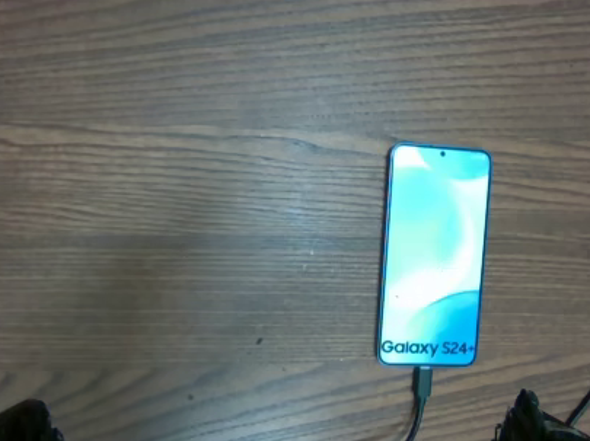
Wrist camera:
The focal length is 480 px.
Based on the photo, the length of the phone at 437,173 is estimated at 157 mm.
